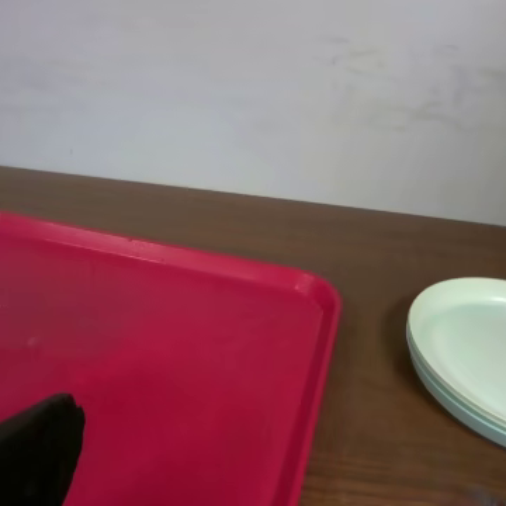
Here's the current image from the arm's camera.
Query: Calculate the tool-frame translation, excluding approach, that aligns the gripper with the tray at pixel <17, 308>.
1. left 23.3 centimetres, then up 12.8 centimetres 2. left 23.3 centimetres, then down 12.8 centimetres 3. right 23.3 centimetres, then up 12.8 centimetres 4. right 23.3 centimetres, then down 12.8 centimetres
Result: 2
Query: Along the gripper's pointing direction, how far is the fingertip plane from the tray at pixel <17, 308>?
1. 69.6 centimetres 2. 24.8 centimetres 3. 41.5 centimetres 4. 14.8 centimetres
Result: 2
